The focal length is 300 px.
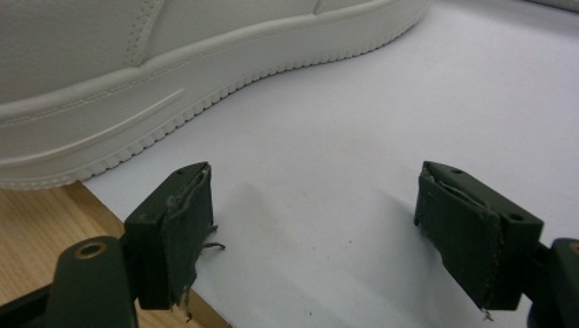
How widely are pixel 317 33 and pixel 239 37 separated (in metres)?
0.041

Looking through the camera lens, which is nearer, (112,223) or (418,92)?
(112,223)

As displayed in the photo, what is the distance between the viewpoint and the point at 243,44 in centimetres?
13.1

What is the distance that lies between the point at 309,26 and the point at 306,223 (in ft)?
0.305

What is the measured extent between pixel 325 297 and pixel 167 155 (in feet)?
0.280

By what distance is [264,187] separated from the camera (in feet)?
0.378

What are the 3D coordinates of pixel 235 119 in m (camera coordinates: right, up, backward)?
(-0.025, 0.021, -0.139)

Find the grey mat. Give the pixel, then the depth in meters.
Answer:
[342, 137], 0.131 meters

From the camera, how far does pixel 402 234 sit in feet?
0.337

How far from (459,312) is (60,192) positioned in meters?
0.168

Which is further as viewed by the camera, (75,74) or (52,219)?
(52,219)

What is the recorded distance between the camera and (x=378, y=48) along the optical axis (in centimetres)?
17.5

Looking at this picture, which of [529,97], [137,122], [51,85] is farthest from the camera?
[529,97]

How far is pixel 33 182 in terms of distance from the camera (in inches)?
4.47

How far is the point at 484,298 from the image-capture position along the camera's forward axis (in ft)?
0.209

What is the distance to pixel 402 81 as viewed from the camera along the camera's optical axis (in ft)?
0.511

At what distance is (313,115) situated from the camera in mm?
140

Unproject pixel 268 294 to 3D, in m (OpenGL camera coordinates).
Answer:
(-0.006, -0.040, -0.091)
